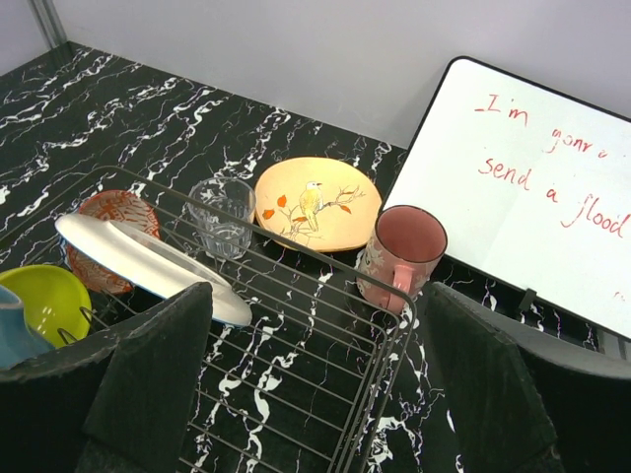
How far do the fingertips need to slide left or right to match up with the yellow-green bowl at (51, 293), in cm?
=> left by 27.4
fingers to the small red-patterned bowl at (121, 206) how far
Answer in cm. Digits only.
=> 37.8
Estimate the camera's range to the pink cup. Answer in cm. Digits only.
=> 47.2
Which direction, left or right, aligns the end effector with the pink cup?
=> right
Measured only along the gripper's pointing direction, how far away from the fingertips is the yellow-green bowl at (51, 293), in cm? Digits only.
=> 13.2
